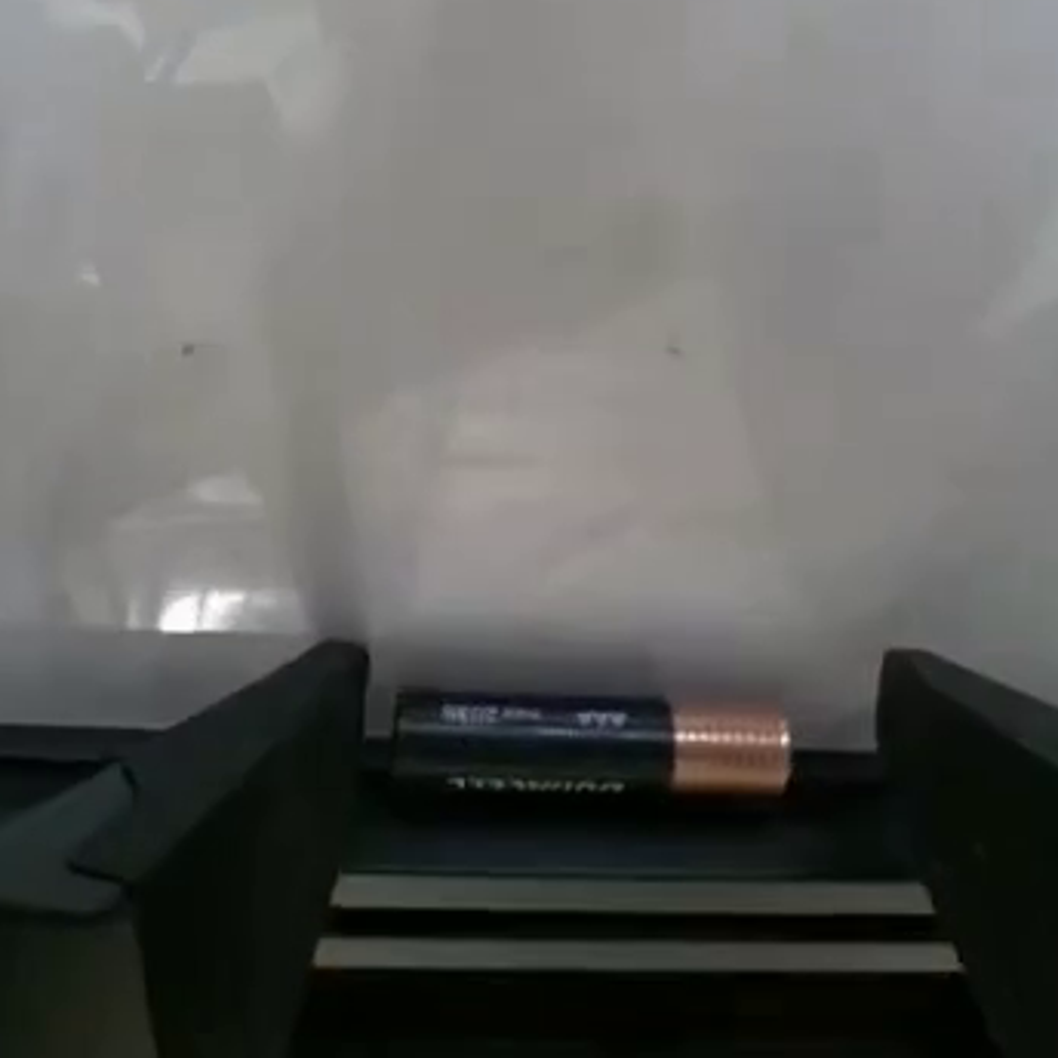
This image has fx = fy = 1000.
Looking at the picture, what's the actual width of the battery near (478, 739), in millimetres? 11 mm.
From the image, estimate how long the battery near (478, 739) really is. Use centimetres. 4.5 cm.
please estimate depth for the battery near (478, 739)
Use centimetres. 11.1 cm.
